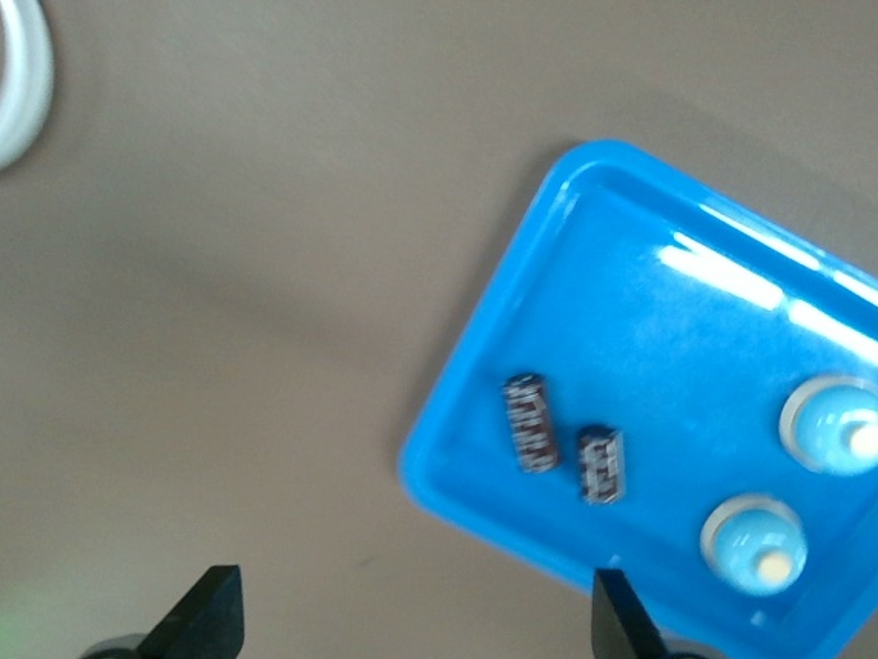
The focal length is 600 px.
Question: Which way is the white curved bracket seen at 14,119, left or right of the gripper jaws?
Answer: Compared with the jaws, the white curved bracket seen at 14,119 is off to the left.

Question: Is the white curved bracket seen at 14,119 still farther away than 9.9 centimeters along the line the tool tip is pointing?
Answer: yes

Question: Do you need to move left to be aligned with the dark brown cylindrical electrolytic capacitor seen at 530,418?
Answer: no

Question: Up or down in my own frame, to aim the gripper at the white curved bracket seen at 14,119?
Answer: In the end effector's frame, the vertical direction toward the white curved bracket seen at 14,119 is up.

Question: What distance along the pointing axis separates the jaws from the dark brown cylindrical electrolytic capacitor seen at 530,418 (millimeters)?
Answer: Along the tool axis, the dark brown cylindrical electrolytic capacitor seen at 530,418 sits beyond the tool tip by 219 millimeters.

